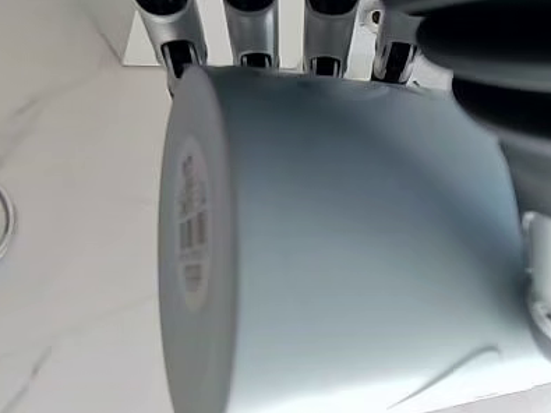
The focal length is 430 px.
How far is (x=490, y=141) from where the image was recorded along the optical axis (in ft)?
0.331

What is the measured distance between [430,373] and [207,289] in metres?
0.049

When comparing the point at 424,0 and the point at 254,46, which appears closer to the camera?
the point at 424,0

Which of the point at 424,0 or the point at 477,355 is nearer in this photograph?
the point at 424,0

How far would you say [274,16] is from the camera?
0.444ft

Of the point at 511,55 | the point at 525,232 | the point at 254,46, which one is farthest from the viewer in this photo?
the point at 254,46

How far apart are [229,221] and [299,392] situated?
3.5 centimetres

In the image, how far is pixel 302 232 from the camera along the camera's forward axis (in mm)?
82

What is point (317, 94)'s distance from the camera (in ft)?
0.317

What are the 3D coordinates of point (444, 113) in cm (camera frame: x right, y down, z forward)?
(4.1, -2.3, 10.2)

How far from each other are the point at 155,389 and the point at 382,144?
1.816ft

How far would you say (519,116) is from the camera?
59mm

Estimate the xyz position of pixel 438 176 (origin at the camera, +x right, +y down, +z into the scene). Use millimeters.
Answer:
(36, -7, 92)

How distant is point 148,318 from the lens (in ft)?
1.963

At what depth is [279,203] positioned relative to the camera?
82 mm

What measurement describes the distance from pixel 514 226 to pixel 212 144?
70mm

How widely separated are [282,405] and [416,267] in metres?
0.037

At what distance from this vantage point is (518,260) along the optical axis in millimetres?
92

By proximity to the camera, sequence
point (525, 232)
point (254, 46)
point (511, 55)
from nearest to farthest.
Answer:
point (511, 55) → point (525, 232) → point (254, 46)

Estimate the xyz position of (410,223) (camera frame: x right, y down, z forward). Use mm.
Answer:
(28, 4, 87)

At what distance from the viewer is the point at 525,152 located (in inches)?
2.41
